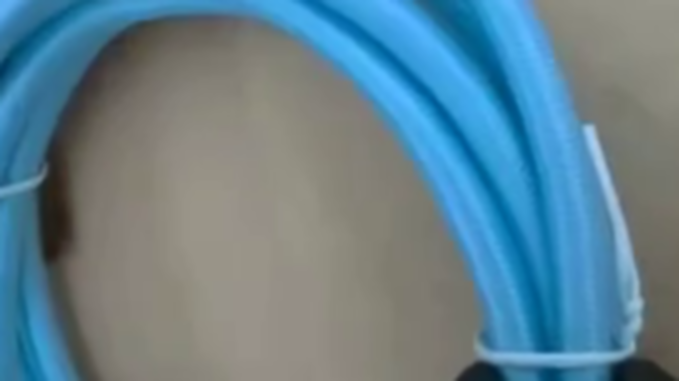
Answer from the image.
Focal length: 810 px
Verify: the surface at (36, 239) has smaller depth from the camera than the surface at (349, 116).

Nope.

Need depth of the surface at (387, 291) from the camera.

125 millimeters.

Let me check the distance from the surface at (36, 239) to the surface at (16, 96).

29 millimeters.

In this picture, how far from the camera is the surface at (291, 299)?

136 millimeters.

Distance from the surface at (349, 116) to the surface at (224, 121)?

25 millimeters.

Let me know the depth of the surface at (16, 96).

142 millimeters.

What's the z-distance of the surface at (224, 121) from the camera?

141 millimeters.

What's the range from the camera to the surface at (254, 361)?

142 millimeters.

